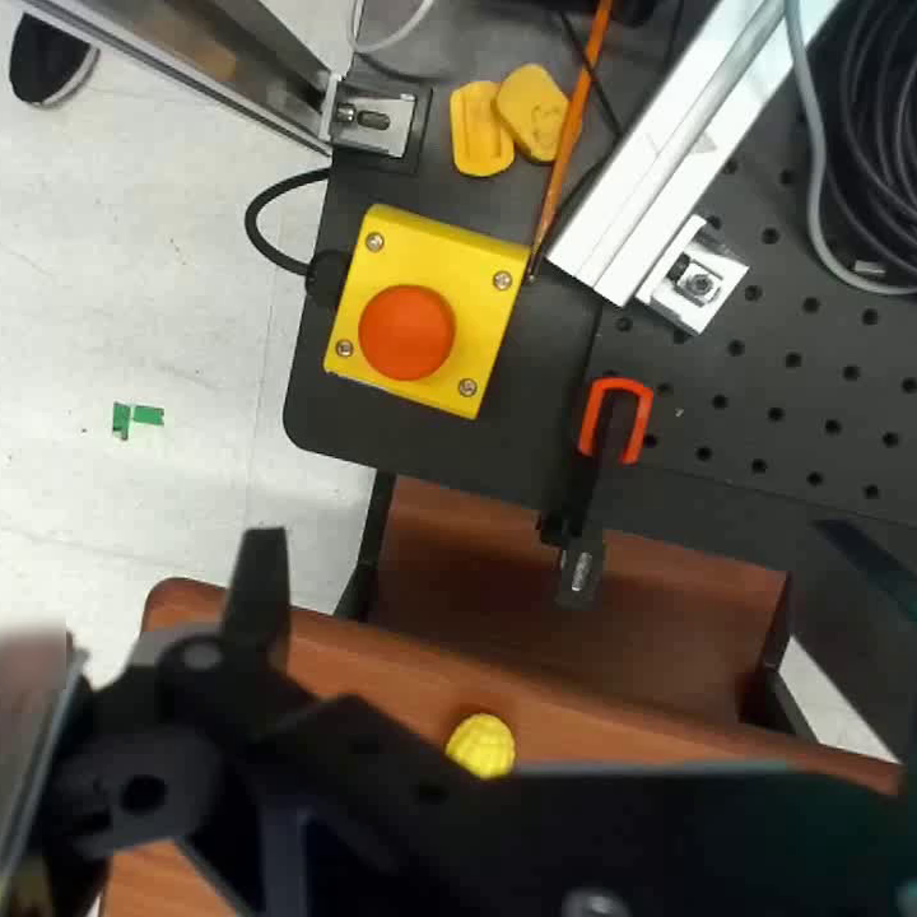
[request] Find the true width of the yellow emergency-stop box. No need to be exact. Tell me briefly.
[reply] About 80 mm, judging by the image.
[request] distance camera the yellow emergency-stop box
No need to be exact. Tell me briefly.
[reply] I'd say 437 mm.
